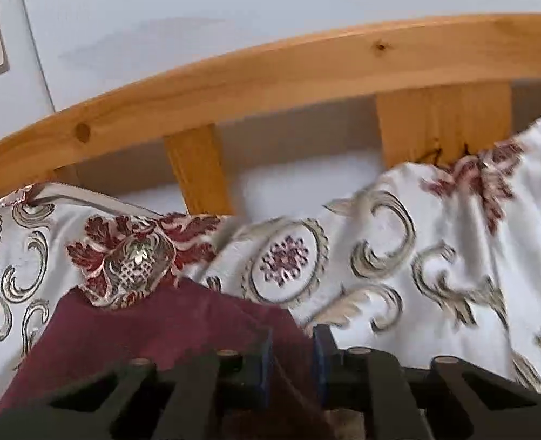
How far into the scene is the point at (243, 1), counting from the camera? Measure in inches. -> 13.3 in
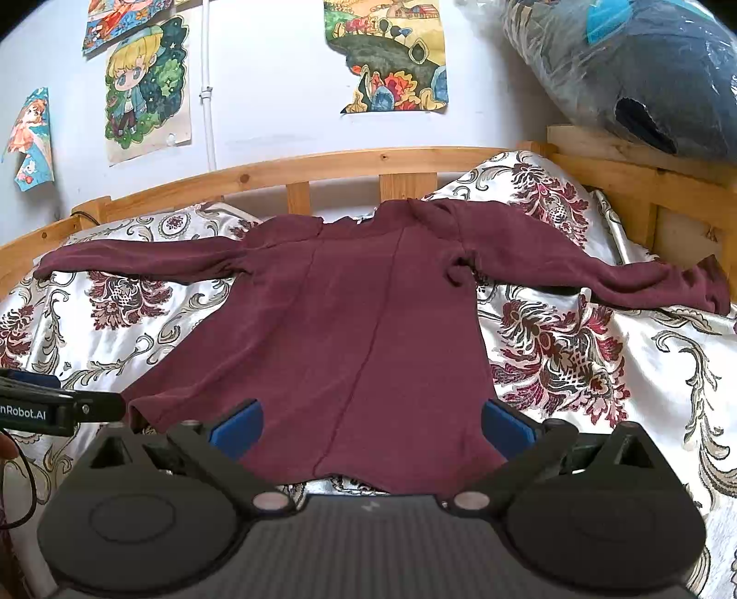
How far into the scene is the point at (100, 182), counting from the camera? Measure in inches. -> 23.7 in
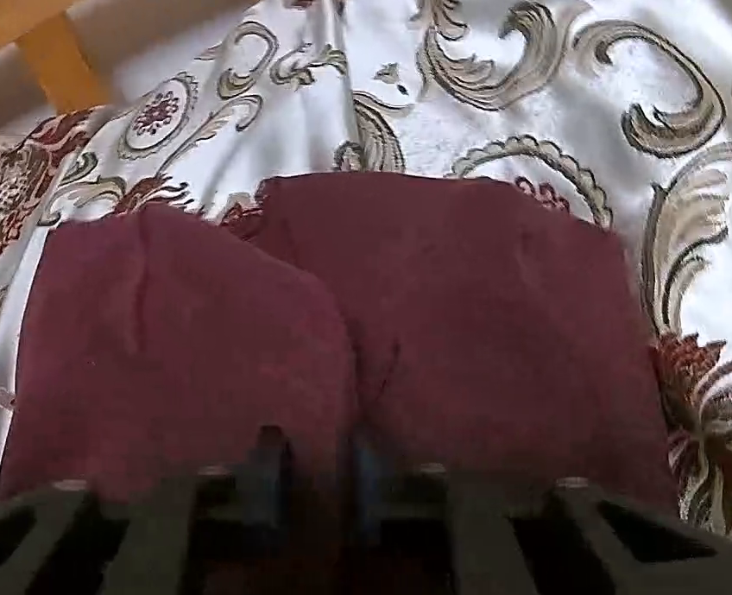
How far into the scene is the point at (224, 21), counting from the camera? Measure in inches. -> 18.2 in
